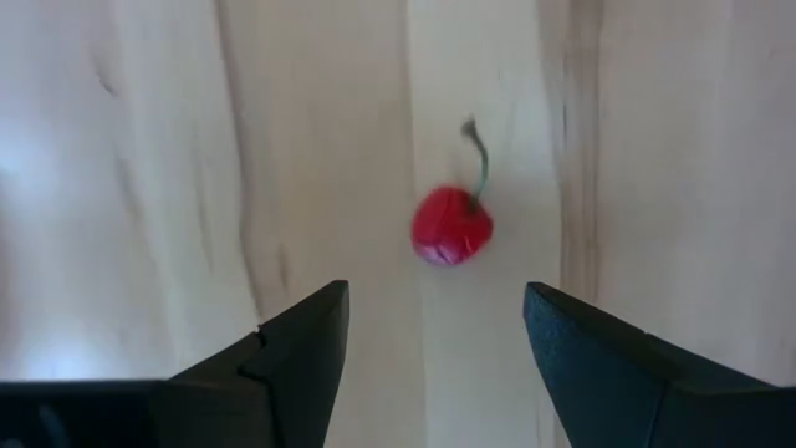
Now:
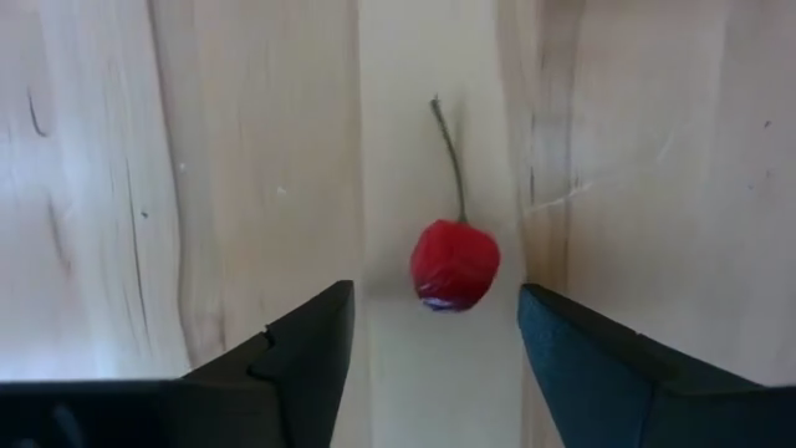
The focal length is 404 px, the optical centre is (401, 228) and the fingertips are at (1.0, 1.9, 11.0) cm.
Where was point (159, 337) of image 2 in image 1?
[223, 274]
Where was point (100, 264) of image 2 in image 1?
[166, 211]
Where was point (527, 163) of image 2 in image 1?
[561, 102]
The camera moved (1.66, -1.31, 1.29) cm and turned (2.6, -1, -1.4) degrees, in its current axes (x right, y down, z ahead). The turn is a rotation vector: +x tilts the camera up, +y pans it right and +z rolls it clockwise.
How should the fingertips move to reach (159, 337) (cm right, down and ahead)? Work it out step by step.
Same point in image 1: (223, 274)
Lens distortion: small
With the camera's turn undone = (223, 274) rotated by (-2.6, 1, 1.4) degrees = (229, 288)
Disparity in x = 229 - 159 = 70 px
Pixels from centre = 229 - 401 = -172 px
Depth = (focal length * move right - pixels from centre * move ahead) / disparity = (404 * 1.66 - (-172) * 1.29) / 70 = (670.64 - (-221.88)) / 70 = 892.52 / 70 = 12.8 cm
Right of the camera = (x - centre x) * depth / focal length = (159 - 401) * 12.8 / 404 = -7.7 cm
Down from the camera = (y - centre y) * depth / focal length = (337 - 228) * 12.8 / 404 = 3.5 cm
From the fingertips = (right, down, depth) - fingertips = (-7.7, 3.5, 12.8) - (1.0, 1.9, 11.0) = (-8.7, 1.6, 1.8) cm
Between the fingers? no
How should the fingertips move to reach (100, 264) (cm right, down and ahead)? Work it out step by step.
Same point in image 1: (166, 211)
Lens distortion: small
With the camera's turn undone = (166, 211) rotated by (-2.6, 1, 1.4) degrees = (176, 224)
Disparity in x = 176 - 100 = 76 px
Pixels from centre = 176 - 401 = -225 px
Depth = (focal length * move right - pixels from centre * move ahead) / disparity = (404 * 1.66 - (-225) * 1.29) / 76 = (670.64 - (-290.25)) / 76 = 960.89 / 76 = 12.6 cm
Right of the camera = (x - centre x) * depth / focal length = (100 - 401) * 12.6 / 404 = -9.4 cm
Down from the camera = (y - centre y) * depth / focal length = (264 - 228) * 12.6 / 404 = 1.1 cm
From the fingertips = (right, down, depth) - fingertips = (-9.4, 1.1, 12.6) - (1.0, 1.9, 11.0) = (-10.4, -0.8, 1.6) cm
Between the fingers? no
